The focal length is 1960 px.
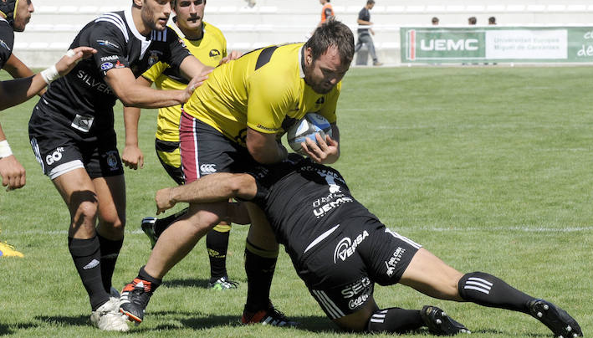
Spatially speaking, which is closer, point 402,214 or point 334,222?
point 334,222

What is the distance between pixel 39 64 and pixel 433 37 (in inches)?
593

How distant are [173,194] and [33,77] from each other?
126 centimetres

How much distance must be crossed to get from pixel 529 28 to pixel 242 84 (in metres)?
51.8

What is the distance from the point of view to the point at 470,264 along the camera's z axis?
52.7 ft

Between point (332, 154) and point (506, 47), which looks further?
point (506, 47)

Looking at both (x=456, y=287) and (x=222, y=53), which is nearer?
(x=456, y=287)

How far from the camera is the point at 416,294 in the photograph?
14.2 metres

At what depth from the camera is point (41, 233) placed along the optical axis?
20.0 metres

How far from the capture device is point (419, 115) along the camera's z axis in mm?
40390

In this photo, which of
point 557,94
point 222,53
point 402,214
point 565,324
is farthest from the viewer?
point 557,94

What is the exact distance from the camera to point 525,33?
63.1 m

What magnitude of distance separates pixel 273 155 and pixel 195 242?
0.83m

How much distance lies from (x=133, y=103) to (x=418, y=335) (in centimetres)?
231

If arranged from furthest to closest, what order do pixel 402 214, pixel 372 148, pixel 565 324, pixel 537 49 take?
pixel 537 49 > pixel 372 148 > pixel 402 214 > pixel 565 324

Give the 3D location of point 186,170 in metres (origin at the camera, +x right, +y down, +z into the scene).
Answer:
(-0.70, 0.01, 12.53)

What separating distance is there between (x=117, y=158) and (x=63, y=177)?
920mm

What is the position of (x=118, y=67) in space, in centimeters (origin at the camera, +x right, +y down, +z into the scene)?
(-113, -64, 1242)

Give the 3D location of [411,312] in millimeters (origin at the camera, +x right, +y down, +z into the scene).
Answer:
(681, 846, 11594)

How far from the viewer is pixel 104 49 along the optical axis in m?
12.5

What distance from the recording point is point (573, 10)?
79.3 meters

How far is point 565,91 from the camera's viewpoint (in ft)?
156

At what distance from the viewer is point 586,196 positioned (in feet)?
74.4
